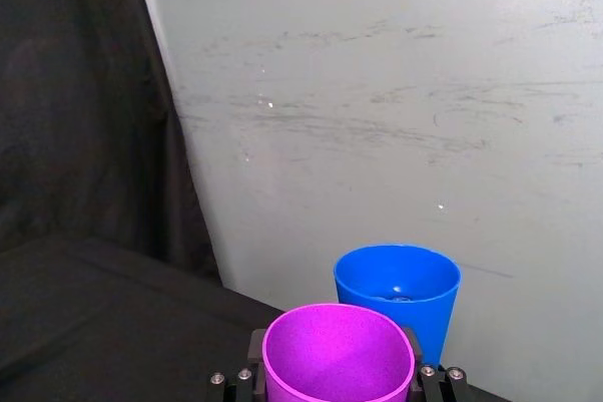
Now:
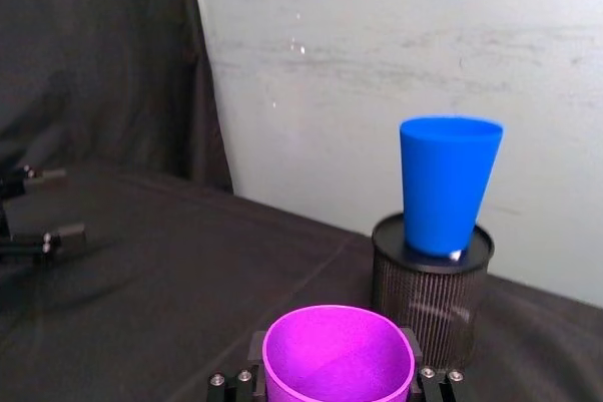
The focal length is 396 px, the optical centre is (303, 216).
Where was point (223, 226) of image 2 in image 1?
[178, 323]
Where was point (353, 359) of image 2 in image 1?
moved
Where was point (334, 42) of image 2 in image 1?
[301, 97]
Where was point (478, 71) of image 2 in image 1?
[454, 128]
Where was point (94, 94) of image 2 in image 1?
[53, 165]
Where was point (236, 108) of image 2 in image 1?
[210, 162]
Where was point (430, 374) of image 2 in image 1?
on the gripper
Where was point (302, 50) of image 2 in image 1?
[270, 105]
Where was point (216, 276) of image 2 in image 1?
out of view
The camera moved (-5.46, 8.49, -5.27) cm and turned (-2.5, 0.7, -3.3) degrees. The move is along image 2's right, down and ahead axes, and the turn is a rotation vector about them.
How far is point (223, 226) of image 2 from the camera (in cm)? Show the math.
Same point in image 1: (178, 323)
Lens distortion: small
Without the rotation = (178, 323) rotated by (2.5, -0.7, 3.3) degrees = (169, 298)
Parallax in y = 298 - 226 = 72 px
Pixels from centre = 298 - 216 = 82 px
Depth = (focal length × move down - pixels from centre × move ahead) / parallax = (396 × 8.49 - 82 × (-5.27)) / 72 = (3362.04 - (-432.14)) / 72 = 3794.18 / 72 = 52.7 cm
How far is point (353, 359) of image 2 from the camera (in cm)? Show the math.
Same point in image 1: it moved, so can't triangulate
Estimated depth ≈ 16.3 cm
